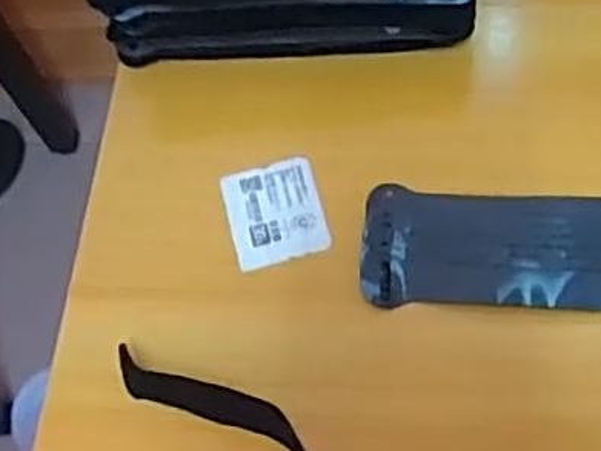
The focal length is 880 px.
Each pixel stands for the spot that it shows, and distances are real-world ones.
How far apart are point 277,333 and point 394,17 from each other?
0.627 ft

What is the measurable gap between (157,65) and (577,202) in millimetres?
255

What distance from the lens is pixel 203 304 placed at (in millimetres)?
457

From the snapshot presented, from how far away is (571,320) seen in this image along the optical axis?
0.427 m

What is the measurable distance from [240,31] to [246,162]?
3.00 inches

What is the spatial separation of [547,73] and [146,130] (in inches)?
9.42

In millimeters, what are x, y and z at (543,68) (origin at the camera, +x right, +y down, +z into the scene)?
(148, -96, 528)

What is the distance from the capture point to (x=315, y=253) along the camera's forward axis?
1.525ft

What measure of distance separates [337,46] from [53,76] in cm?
58.8

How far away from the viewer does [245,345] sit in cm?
43.9

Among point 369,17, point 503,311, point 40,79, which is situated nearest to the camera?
point 503,311

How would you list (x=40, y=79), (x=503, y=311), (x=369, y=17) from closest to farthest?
(x=503, y=311) → (x=369, y=17) → (x=40, y=79)

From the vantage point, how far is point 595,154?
50.2 centimetres

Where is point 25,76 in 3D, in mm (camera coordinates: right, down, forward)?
(-292, -160, 1008)

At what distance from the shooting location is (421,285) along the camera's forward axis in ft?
1.444

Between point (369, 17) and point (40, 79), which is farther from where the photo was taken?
point (40, 79)

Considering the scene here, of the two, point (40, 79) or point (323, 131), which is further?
point (40, 79)

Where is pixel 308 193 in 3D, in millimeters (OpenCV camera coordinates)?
(5, -17, 483)

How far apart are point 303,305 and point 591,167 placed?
0.189m

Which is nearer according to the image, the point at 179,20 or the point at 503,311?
the point at 503,311

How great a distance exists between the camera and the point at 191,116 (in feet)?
1.709

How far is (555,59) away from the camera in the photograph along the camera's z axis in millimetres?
529

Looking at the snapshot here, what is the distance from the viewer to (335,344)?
0.433 m
